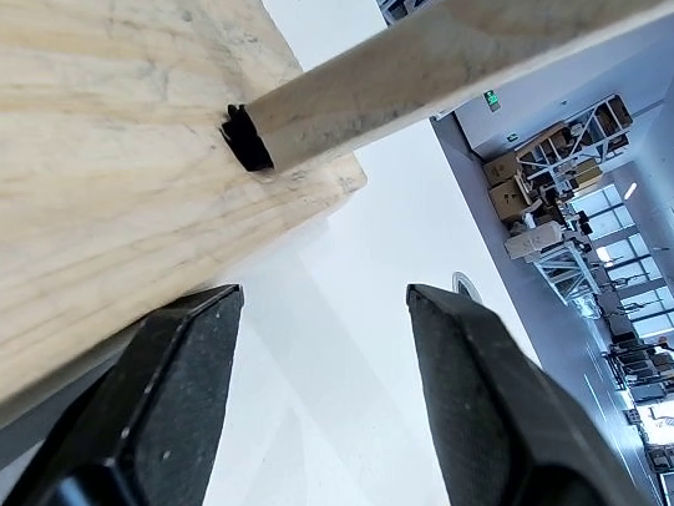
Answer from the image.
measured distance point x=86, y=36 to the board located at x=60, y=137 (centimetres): 2.6
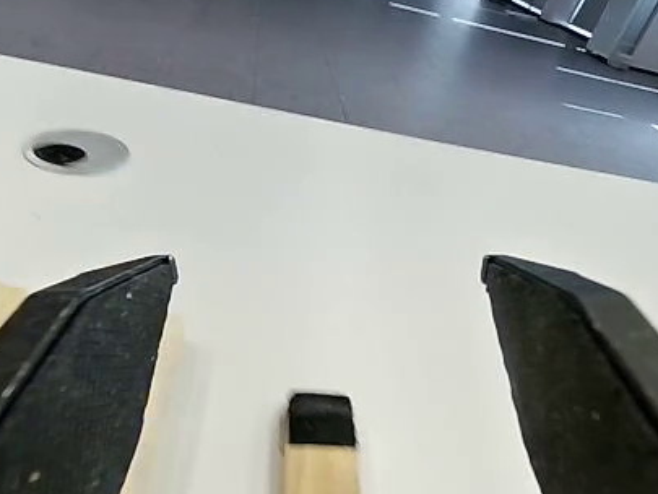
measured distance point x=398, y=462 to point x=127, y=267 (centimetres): 14.0
